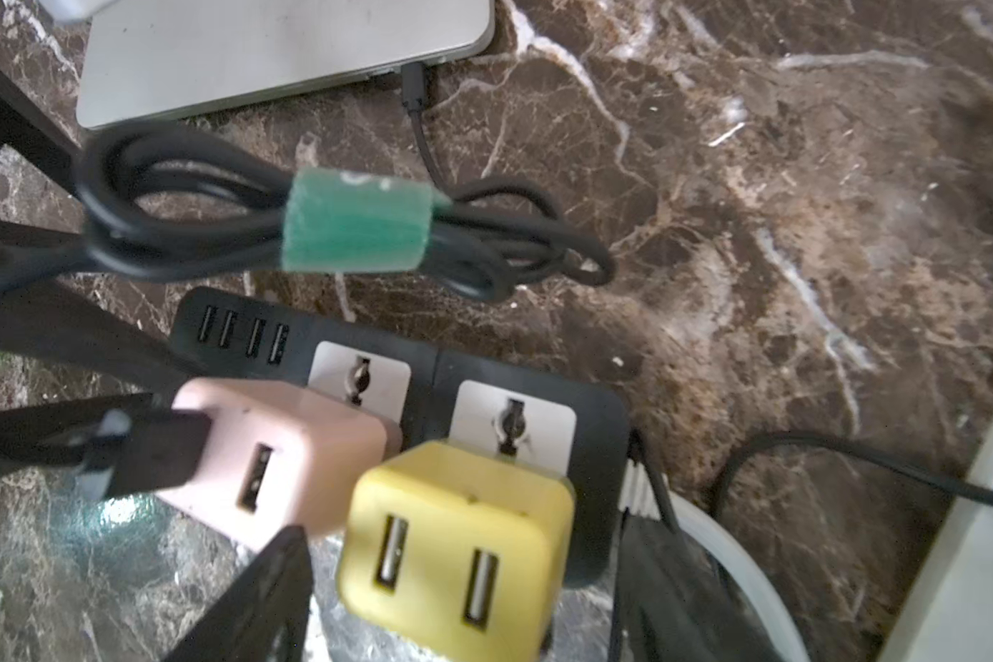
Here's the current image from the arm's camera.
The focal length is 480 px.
Q: Quick check: fingertips to the pink adapter, along the approach axis, how far? (Unit: cm) Leave out the unit.
A: 1.2
Q: how far forward along the approach axis is the black power strip relative to the finger tips
(Unit: cm) Leave out the unit.
A: 7.3
Q: Is the black power strip on the gripper's line, within 3.3 cm? (Y/N)
A: N
Q: Which direction, left or right, aligns the end effector with the pink adapter?
A: left
Q: Looking at the image, how far left or right of the fingertips is the laptop charger at (459, 522)? (Unit: cm)
A: left: 0.2
